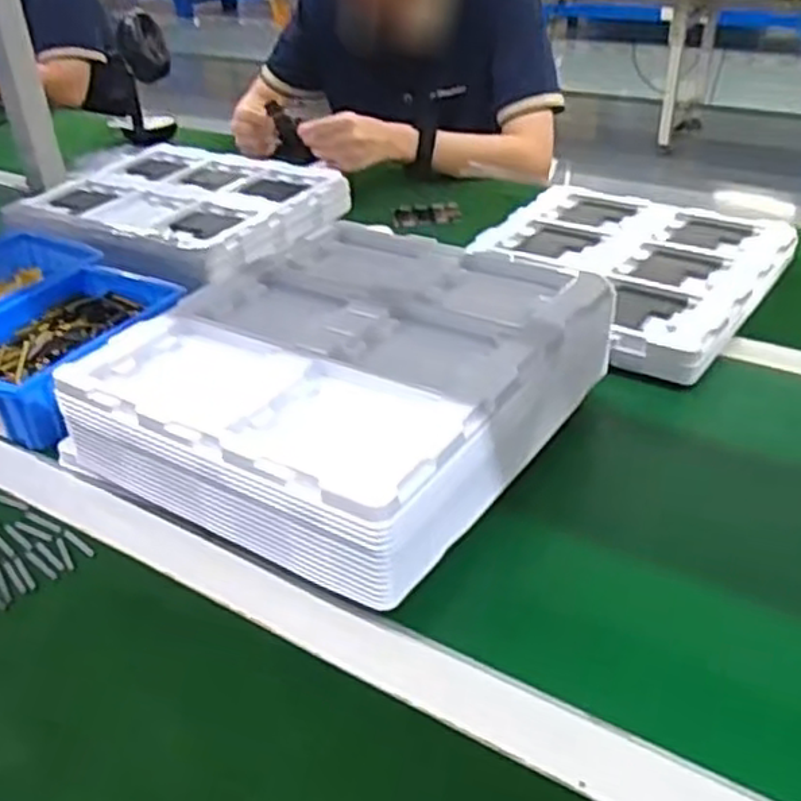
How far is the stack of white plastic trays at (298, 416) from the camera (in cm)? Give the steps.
Endpoints: (53, 373), (606, 373)
Physical size: about 41.1 cm
Size in the image = 606 - 53 = 553 px
Focal length: about 840 px
Distance from the camera = focal length * physical size / size in the image = 840 * 41.1 / 553 = 62.4 cm
